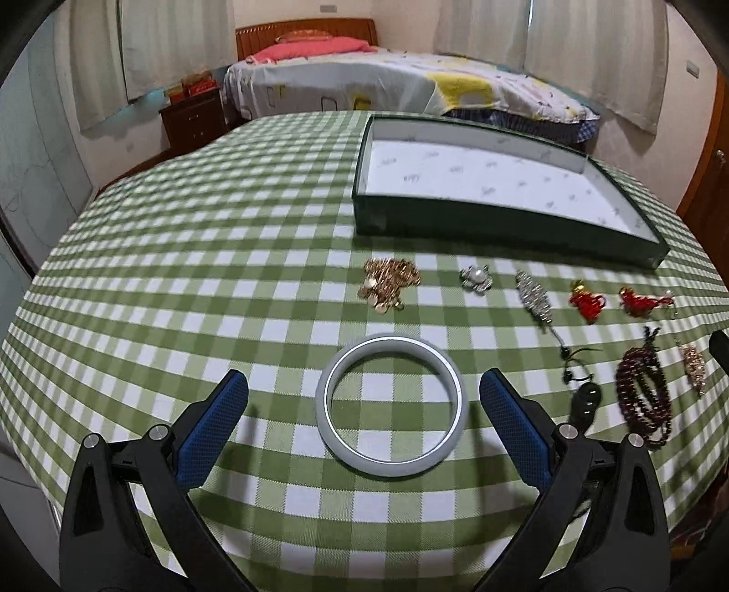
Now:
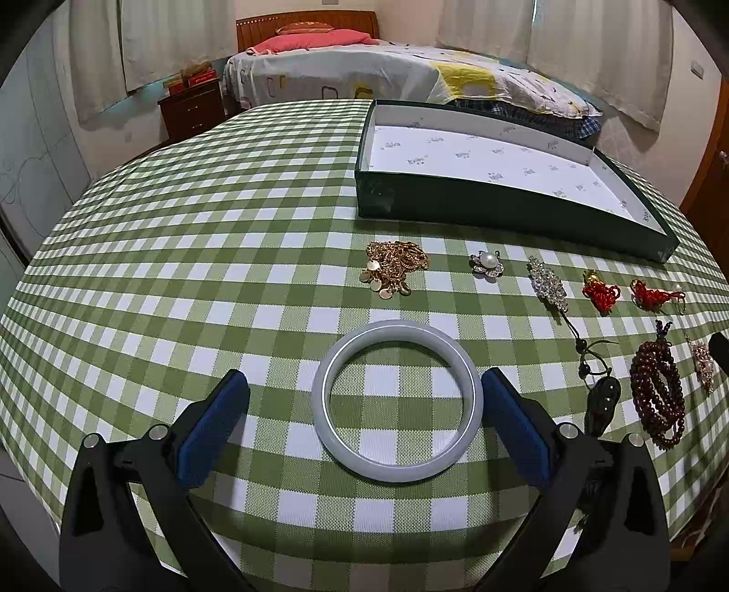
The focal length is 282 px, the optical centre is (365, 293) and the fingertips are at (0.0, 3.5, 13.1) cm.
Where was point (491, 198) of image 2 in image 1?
[482, 216]
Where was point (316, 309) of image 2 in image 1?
[318, 323]
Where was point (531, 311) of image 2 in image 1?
[516, 322]
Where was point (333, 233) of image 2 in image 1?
[333, 251]
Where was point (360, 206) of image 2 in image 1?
[358, 224]
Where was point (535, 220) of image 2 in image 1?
[525, 234]
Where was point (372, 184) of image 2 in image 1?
[368, 205]
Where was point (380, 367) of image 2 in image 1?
[376, 374]
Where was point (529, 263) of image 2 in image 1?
[516, 276]
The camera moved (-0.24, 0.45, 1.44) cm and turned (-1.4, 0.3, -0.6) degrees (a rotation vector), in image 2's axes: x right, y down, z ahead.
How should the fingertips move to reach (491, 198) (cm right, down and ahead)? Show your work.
Match in image 1: (482, 216)
Lens distortion: too large to triangulate
Depth: about 15.8 cm
Right of the camera: about 8.0 cm
Down from the camera: about -6.1 cm
Offset = (right, down, depth) - fingertips = (8.0, -6.1, 15.8) - (0.0, 3.5, 13.1) = (8.0, -9.6, 2.7) cm
Is that point where the fingertips would close? no
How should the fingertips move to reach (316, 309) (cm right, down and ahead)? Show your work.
Match in image 1: (318, 323)
Lens distortion: small
With the camera's turn undone = (318, 323) rotated by (1.4, -0.3, 0.6) degrees = (316, 316)
Parallax in y = 316 - 309 = 7 px, too small to triangulate
Depth: about 13.7 cm
Right of the camera = (x - centre x) * depth / focal length = (316 - 365) * 13.7 / 282 = -2.4 cm
Down from the camera = (y - centre y) * depth / focal length = (309 - 293) * 13.7 / 282 = 0.8 cm
Offset = (right, down, depth) - fingertips = (-2.4, 0.8, 13.7) - (0.0, 3.5, 13.1) = (-2.4, -2.7, 0.6) cm
Is that point where the fingertips would close? no
